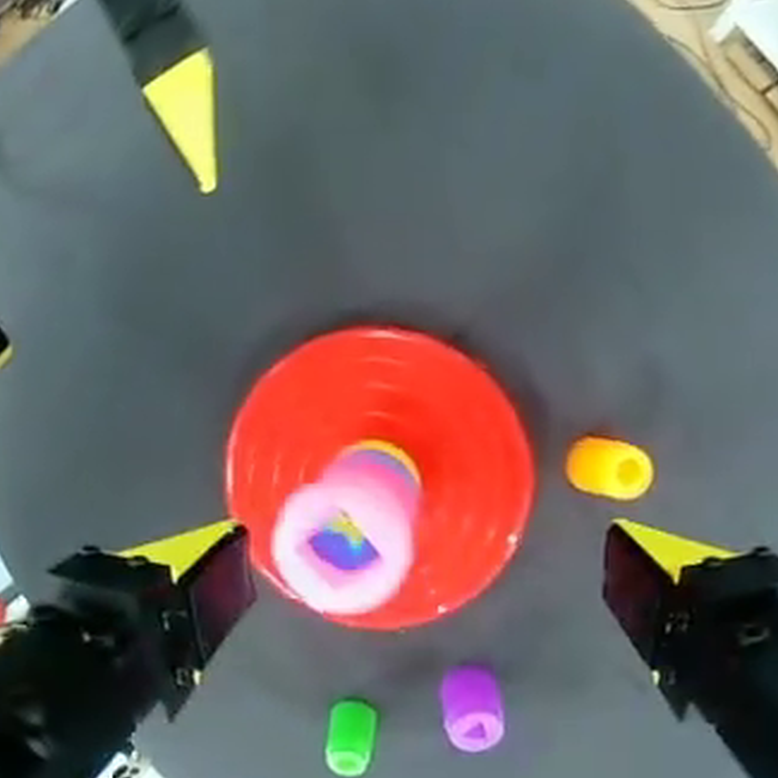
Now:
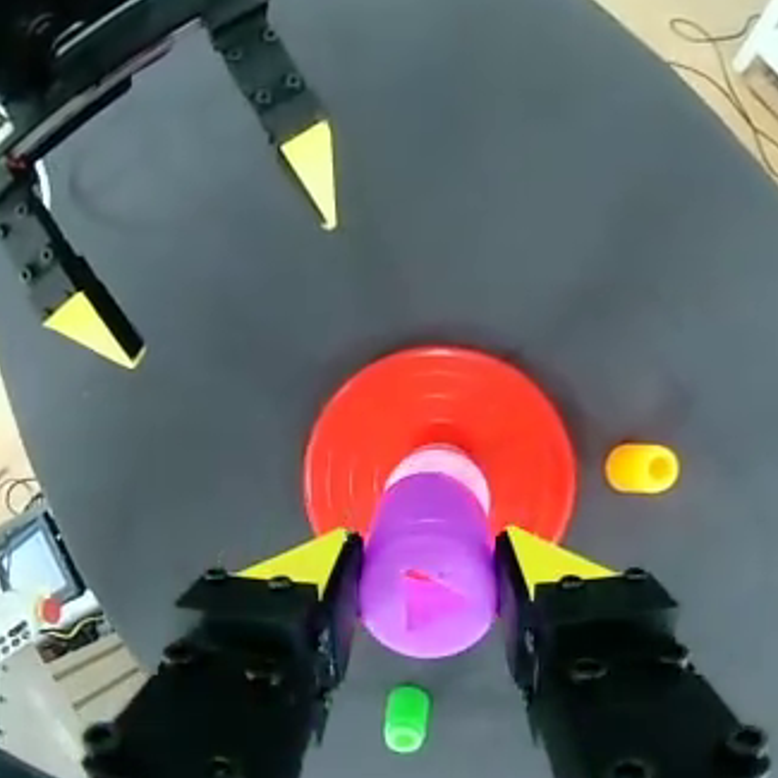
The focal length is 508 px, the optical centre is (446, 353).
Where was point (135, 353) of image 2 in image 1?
out of view
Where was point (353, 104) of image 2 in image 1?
[290, 55]
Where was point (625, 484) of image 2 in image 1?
[590, 485]
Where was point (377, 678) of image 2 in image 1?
[317, 687]
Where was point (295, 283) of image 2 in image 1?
[217, 255]
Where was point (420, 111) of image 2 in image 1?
[363, 61]
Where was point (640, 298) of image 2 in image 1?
[608, 272]
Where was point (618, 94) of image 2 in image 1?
[589, 46]
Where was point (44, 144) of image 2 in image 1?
out of view
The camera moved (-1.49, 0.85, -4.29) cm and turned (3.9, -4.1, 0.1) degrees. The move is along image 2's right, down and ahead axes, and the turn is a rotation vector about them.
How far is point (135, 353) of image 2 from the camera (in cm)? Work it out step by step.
Match in image 1: out of view, so can't triangulate
Depth ≈ 16.2 cm
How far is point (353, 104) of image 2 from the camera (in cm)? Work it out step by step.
Match in image 1: (290, 55)
Lens distortion: too large to triangulate
Depth ≈ 37.2 cm
